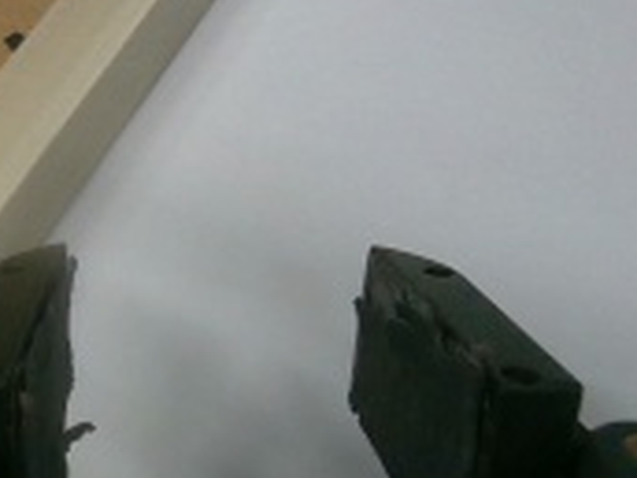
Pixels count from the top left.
[request] which is nearer, the point at (116, 379) or the point at (631, 439)
[reply] point at (631, 439)
[request] depth from camera for the point at (16, 290)
I need it in centimetres. Leave out the unit.
[reply] 8.4
[request] Estimate the camera's range to the point at (516, 194). I need it in centimetres. Leave out the unit.
[reply] 16.6
[request] How far back from the lens is the point at (257, 409), in centimetres? Leave out the unit.
[reply] 14.2
[request] How far is the point at (464, 157) from where the picture was taken, in centimetres? Leave out the unit.
[reply] 17.1
